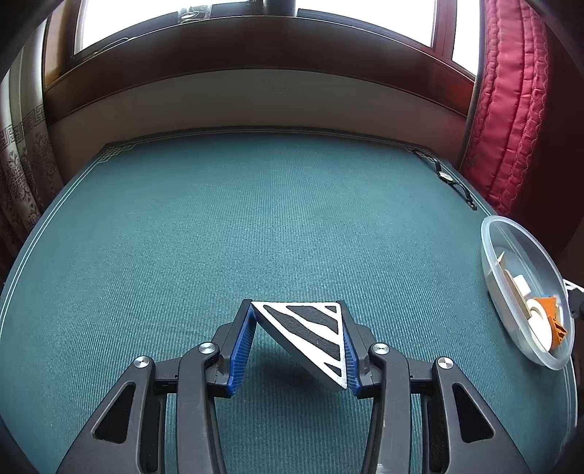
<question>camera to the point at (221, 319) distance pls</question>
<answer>The estimated depth of the point at (221, 319) from the camera is 13.9 cm.</answer>
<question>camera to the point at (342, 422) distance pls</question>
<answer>The estimated depth of the point at (342, 422) from the camera is 10.0 cm.</answer>
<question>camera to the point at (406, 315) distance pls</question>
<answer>The estimated depth of the point at (406, 315) from the camera is 15.2 cm.</answer>
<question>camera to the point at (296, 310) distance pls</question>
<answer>The estimated depth of the point at (296, 310) from the camera is 10.1 cm.</answer>
